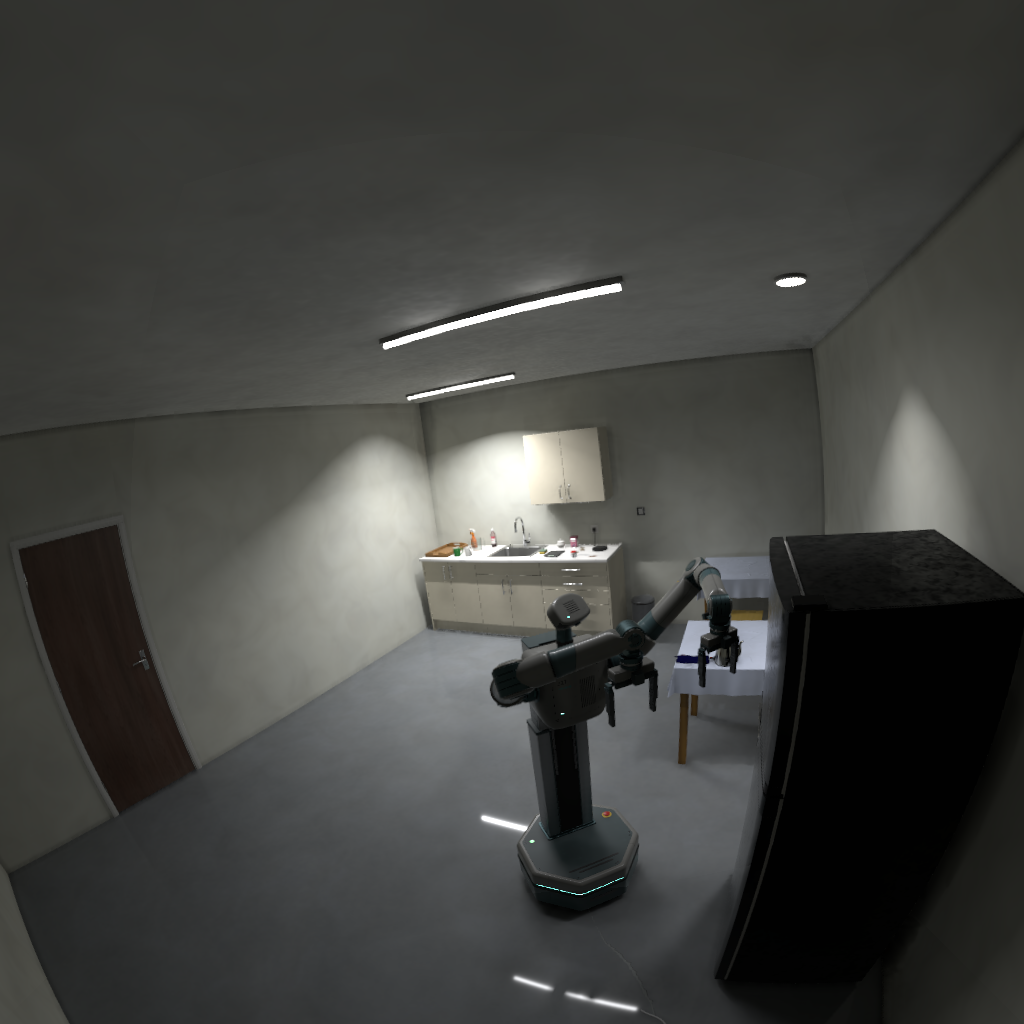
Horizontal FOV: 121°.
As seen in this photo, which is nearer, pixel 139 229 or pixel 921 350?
pixel 139 229

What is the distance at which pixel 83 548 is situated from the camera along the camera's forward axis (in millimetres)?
2347

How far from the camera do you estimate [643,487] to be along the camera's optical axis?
4800mm

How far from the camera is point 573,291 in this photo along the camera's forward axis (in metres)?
1.81

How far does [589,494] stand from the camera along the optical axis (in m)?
4.73

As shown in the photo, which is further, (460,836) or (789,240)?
(460,836)

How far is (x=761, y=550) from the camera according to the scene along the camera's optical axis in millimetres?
4361

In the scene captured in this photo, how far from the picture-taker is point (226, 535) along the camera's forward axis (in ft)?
11.30

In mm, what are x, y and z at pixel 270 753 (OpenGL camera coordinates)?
(-1920, -1920, -3197)

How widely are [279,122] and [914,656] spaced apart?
1618mm

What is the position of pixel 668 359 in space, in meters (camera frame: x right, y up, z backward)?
(1.489, 1.451, -4.296)

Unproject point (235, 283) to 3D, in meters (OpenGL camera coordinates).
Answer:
(-0.828, 0.684, -1.177)

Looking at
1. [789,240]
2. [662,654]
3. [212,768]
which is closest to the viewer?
[789,240]

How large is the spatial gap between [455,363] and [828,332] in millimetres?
2859

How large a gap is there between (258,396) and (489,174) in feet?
9.67

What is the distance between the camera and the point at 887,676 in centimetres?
81.6

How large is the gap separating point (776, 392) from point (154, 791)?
20.656ft

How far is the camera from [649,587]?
4.96 meters

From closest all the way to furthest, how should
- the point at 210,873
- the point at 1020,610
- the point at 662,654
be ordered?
1. the point at 1020,610
2. the point at 210,873
3. the point at 662,654

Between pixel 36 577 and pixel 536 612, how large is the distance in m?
4.46

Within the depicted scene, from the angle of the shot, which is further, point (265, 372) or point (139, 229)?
point (265, 372)

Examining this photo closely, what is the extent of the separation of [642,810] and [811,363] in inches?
157.59

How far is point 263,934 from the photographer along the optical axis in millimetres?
1518
